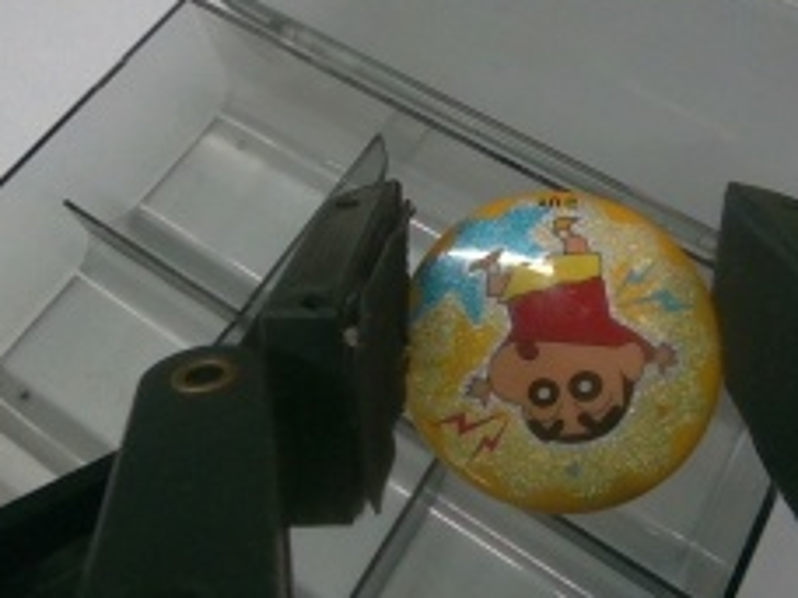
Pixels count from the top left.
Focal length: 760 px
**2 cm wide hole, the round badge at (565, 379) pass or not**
no

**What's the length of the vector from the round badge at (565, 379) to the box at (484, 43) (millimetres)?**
183 mm

